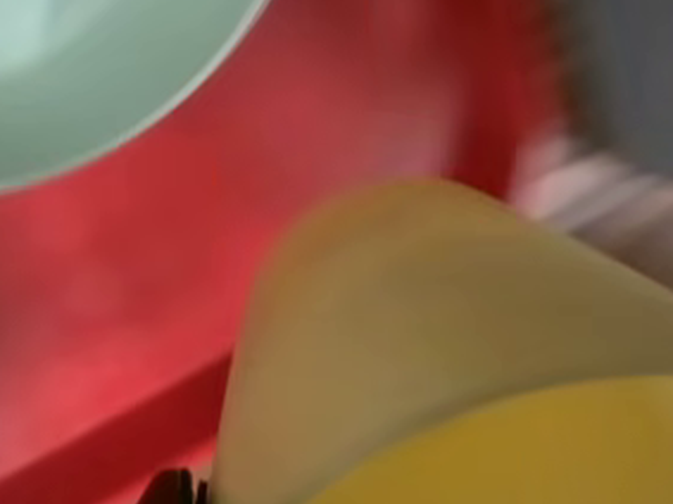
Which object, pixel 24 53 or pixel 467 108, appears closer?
pixel 24 53

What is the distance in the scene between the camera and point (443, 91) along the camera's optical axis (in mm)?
194

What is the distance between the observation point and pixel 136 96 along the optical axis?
114mm

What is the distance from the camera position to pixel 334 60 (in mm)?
179

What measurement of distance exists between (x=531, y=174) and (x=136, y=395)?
0.388 ft

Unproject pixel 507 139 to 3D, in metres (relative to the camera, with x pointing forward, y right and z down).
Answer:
(0.194, 0.040, -0.027)

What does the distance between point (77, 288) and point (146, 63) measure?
68 millimetres

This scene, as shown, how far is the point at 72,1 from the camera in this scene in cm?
13.5

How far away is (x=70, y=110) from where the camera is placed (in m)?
0.120

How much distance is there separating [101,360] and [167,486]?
0.318 feet

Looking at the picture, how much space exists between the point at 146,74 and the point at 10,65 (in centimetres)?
3.5

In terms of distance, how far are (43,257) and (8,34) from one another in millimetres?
50

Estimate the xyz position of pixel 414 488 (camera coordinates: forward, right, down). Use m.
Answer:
(0.124, 0.012, 0.037)

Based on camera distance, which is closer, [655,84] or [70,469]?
[70,469]

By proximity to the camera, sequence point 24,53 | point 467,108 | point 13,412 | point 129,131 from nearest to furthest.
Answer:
point 129,131 < point 24,53 < point 13,412 < point 467,108

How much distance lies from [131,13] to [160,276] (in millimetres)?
67

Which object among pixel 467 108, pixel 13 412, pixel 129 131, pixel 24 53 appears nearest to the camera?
pixel 129 131

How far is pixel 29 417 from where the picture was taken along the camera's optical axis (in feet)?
0.559

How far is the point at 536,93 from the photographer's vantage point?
0.625 ft

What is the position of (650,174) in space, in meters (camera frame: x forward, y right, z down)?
(0.219, 0.082, -0.021)

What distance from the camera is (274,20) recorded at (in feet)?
0.556

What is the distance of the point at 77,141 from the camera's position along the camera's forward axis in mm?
111

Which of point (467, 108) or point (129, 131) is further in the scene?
point (467, 108)
